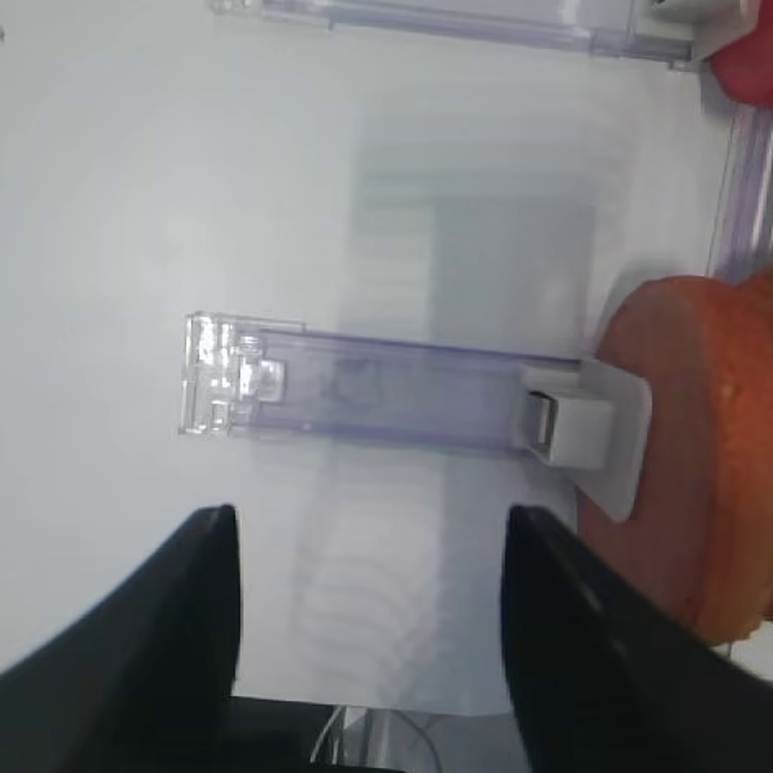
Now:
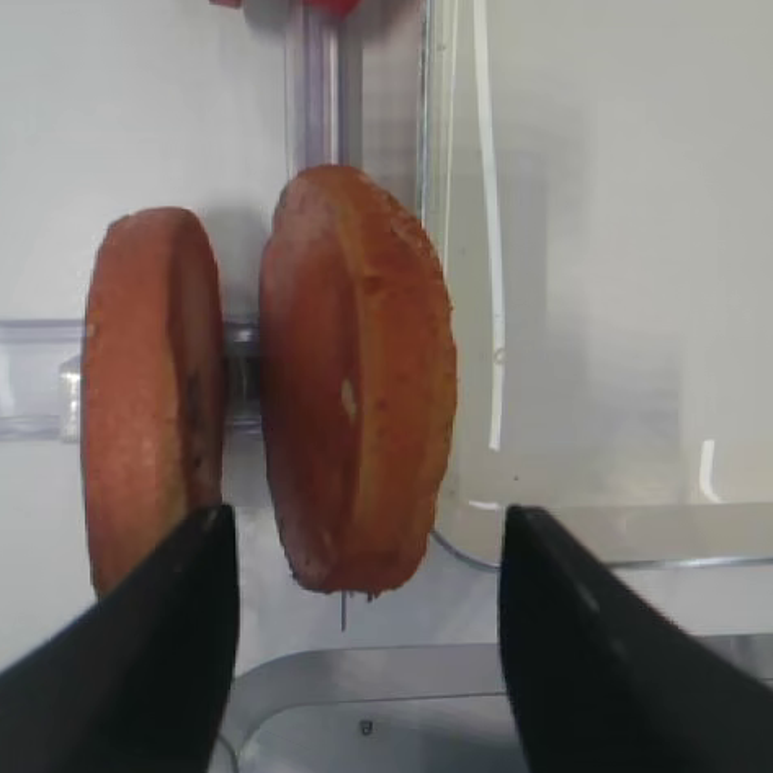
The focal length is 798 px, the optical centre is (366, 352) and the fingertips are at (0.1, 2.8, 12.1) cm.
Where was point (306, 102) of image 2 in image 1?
[743, 181]
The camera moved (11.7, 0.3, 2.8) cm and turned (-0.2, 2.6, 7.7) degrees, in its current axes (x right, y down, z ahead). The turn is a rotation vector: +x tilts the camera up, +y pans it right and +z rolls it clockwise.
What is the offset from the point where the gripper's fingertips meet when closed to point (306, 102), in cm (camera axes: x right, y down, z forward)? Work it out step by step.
In image 1: (743, 181)
Lens distortion: small
With the camera's turn undone = (743, 181) rotated by (0.2, -2.6, -7.7) degrees = (674, 136)
Shift in x = 674 − 306 = 368 px
Pixels from centre = 674 − 366 = 308 px
Depth = (focal length × move right − pixels from centre × move ahead) ÷ shift = (798 × 11.7 − 308 × 2.8) ÷ 368 = (9336.6 − 862.4) ÷ 368 = 8474.2 ÷ 368 = 23.0 cm
Right of the camera = (x − centre x) × depth ÷ focal length = (306 − 366) × 23.0 ÷ 798 = -1.7 cm
Down from the camera = (y − centre y) × depth ÷ focal length = (102 − 352) × 23.0 ÷ 798 = -7.2 cm
Offset = (right, down, depth) − fingertips = (-1.7, -7.2, 23.0) − (0.1, 2.8, 12.1) = (-1.8, -10.0, 10.9) cm
Between the fingers? no
